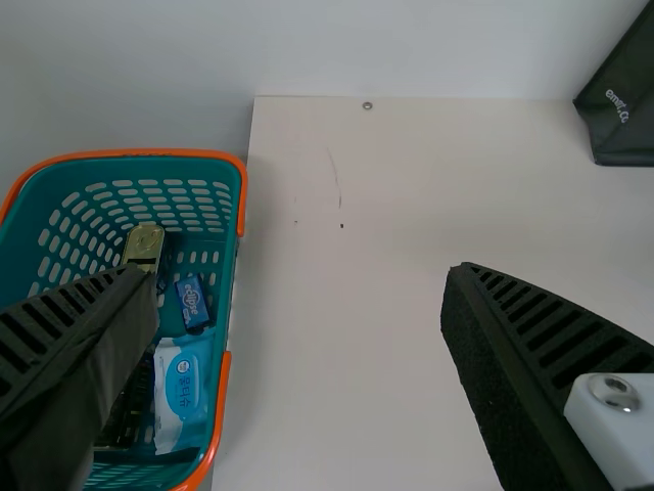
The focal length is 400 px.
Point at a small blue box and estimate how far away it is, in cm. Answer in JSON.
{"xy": [189, 286], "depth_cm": 58.3}
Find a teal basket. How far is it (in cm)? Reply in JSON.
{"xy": [68, 220], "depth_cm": 51.4}
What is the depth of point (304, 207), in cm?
51.3
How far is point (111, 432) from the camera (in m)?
0.463
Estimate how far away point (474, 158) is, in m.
0.550
